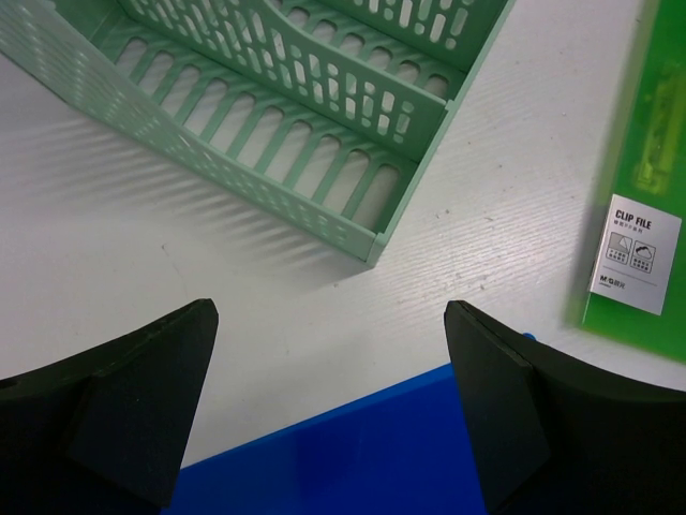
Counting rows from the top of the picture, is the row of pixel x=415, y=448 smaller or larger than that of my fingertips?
Larger.
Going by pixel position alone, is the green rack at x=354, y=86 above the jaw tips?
Yes.
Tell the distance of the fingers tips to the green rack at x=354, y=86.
6.4 inches.
